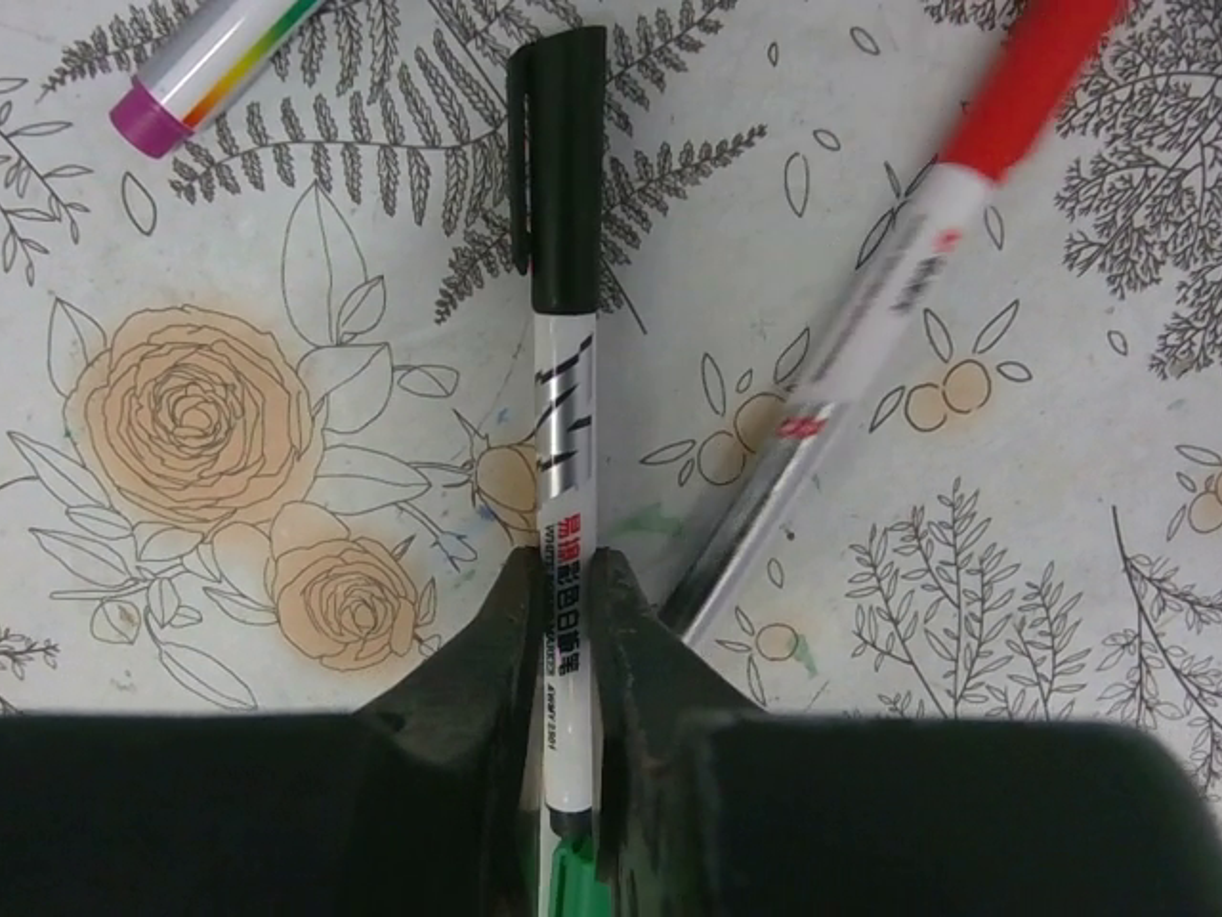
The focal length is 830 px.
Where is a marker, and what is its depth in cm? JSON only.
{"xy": [984, 138], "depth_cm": 13.1}
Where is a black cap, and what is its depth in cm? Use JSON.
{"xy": [556, 67], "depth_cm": 11.9}
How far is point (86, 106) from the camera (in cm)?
12.5
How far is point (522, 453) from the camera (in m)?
0.14
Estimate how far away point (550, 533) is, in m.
0.14
